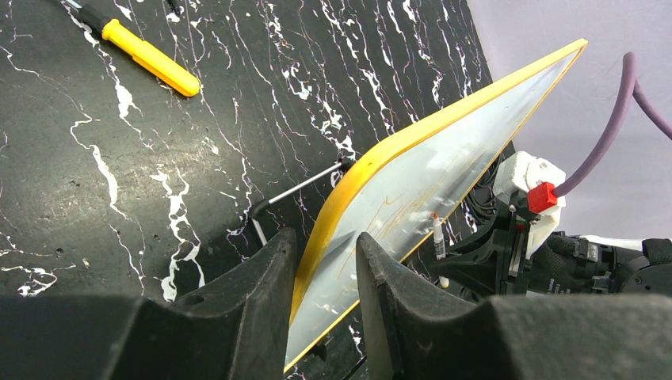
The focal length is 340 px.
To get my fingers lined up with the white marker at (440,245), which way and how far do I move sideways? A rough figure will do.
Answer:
Probably 13 centimeters right.
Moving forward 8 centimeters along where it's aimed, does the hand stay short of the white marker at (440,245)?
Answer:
yes
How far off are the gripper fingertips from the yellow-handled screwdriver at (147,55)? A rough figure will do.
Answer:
The fingertips are 25 centimeters from the yellow-handled screwdriver at (147,55).
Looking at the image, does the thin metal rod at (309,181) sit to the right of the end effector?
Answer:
no
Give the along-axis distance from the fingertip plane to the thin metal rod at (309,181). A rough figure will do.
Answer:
18 centimeters in the pointing direction.
